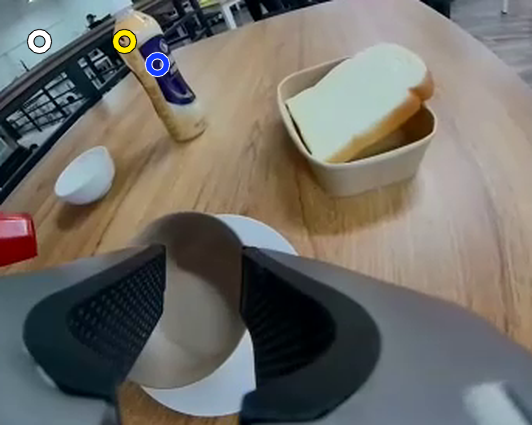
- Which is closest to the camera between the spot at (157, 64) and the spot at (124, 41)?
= spot at (124, 41)
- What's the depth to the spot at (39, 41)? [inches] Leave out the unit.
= 103.6
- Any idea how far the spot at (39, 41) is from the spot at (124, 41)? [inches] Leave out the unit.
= 248.4
